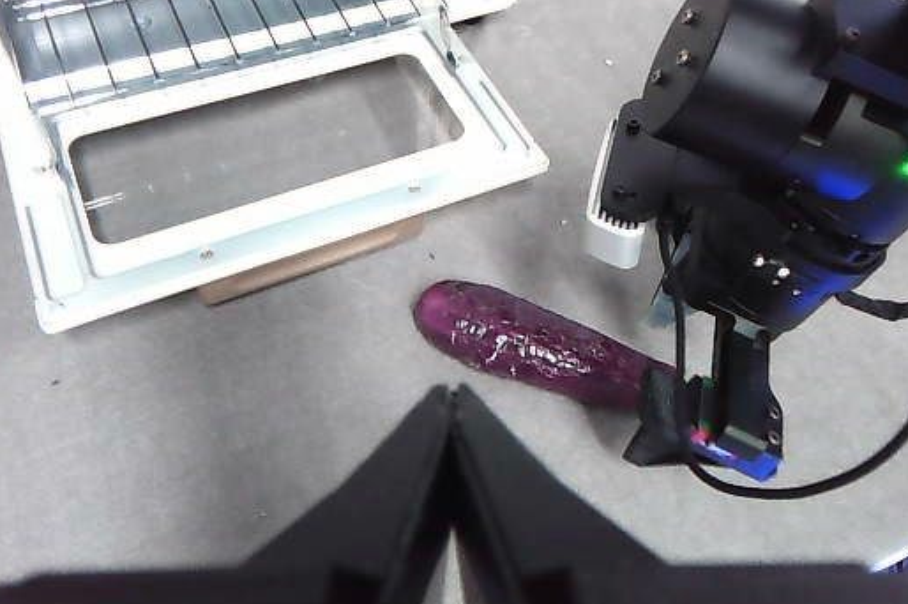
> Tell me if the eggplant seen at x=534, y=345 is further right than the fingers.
yes
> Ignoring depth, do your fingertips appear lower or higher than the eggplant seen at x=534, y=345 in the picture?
lower
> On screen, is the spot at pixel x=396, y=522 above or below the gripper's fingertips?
below
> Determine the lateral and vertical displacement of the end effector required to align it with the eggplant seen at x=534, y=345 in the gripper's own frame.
45 millimetres right, 131 millimetres down
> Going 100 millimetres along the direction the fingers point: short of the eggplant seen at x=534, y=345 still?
yes
